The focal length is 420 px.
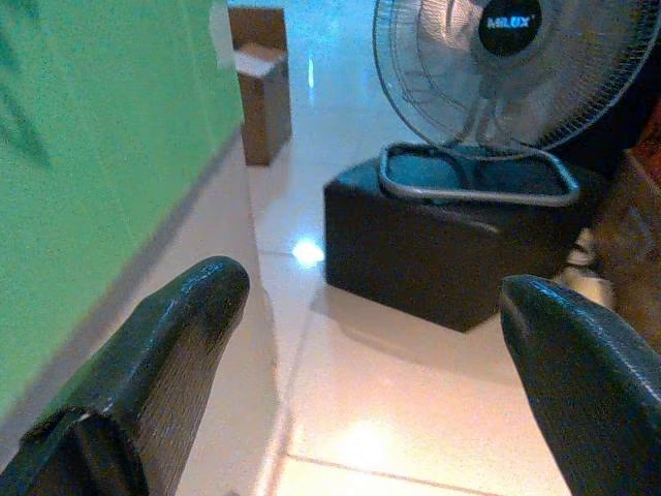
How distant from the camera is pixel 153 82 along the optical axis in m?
0.251

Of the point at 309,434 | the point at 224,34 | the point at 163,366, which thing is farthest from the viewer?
the point at 309,434

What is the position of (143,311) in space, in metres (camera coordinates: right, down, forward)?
(-0.034, 0.011, 0.074)

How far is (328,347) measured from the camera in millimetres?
881

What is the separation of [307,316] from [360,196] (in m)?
0.298

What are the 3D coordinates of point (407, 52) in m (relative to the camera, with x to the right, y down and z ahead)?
(0.121, -0.336, 0.710)

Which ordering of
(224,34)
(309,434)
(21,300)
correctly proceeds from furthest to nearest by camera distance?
(309,434) → (224,34) → (21,300)

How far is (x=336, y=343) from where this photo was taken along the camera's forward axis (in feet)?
2.912

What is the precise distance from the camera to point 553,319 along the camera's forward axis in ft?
0.267

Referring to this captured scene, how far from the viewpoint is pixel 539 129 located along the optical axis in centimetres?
78.7

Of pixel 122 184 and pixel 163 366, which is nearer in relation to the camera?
pixel 163 366

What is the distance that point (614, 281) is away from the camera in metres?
0.932

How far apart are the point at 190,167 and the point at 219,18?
120 millimetres

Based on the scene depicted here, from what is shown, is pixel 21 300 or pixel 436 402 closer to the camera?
pixel 21 300

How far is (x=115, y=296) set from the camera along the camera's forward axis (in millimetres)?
240

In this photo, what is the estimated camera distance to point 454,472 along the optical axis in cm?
71.5

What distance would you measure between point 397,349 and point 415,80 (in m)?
0.528

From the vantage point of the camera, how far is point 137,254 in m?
0.257

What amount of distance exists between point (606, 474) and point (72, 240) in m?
0.222

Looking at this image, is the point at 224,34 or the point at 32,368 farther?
the point at 224,34

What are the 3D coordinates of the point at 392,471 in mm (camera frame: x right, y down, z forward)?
(96, 378, 714)

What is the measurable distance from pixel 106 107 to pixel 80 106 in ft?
0.062

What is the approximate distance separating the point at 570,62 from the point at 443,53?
0.224 metres
